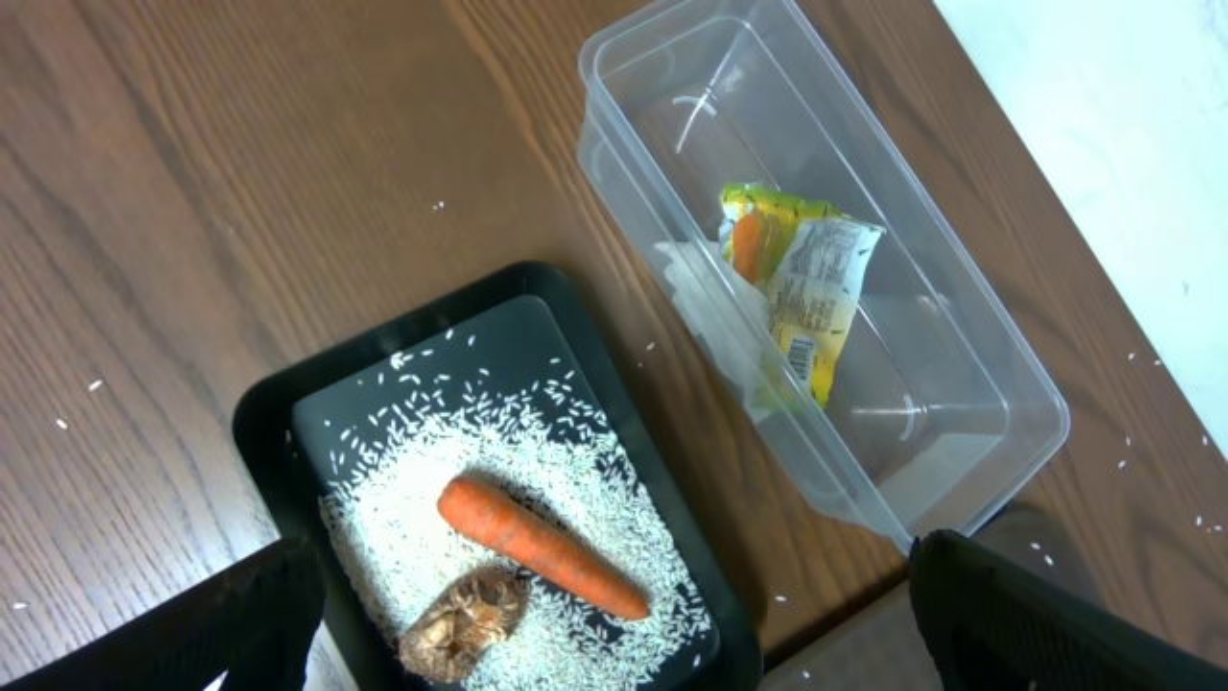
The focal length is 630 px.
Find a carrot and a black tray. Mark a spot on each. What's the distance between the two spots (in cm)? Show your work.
Carrot: pixel (480, 509), depth ≈ 33.2 cm
Black tray: pixel (288, 476), depth ≈ 33.5 cm
Difference across the image ≈ 10.6 cm
Depth difference = 33.5 - 33.2 = 0.3 cm
Distance = √(difference across the image² + depth difference²) = √(10.6² + 0.3²) = 10.6 cm
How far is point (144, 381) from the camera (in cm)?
33.4
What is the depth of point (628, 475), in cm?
37.9
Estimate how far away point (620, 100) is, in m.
0.395
